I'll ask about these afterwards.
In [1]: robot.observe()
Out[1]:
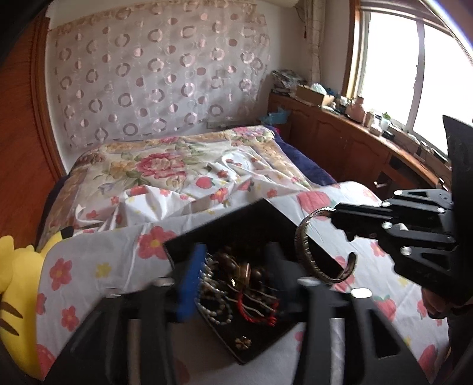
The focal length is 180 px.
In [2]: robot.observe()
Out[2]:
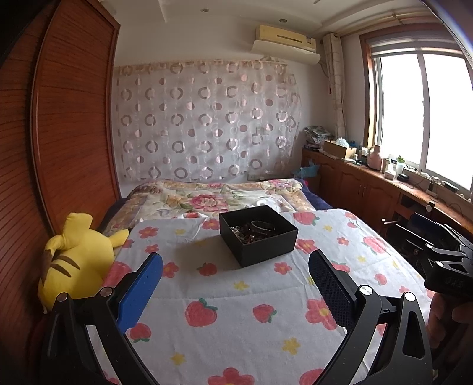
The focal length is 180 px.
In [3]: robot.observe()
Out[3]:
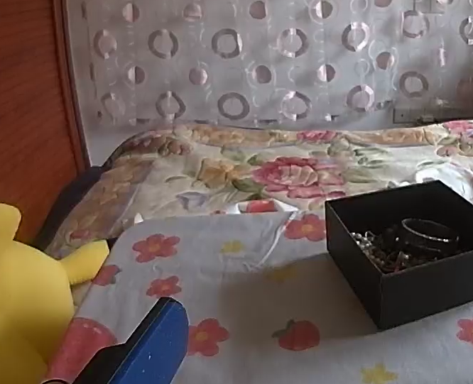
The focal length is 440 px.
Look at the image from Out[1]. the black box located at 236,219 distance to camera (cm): 20
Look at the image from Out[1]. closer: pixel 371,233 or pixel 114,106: pixel 371,233
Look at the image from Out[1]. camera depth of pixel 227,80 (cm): 160
